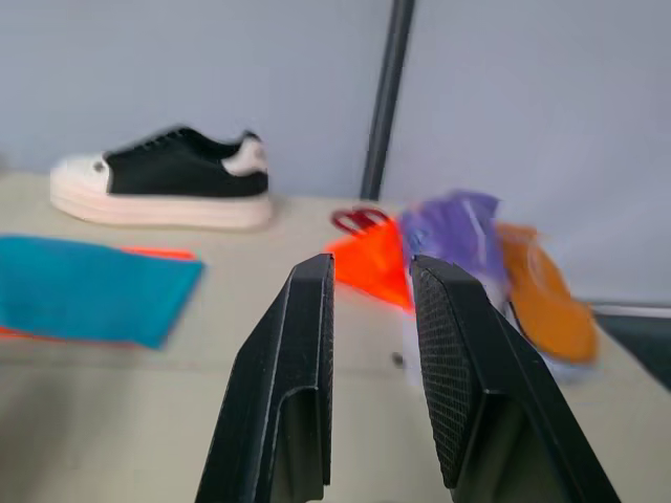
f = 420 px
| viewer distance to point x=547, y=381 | 6 cm. |
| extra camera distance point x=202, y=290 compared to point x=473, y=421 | 32 cm. |
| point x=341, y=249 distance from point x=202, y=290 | 15 cm. |
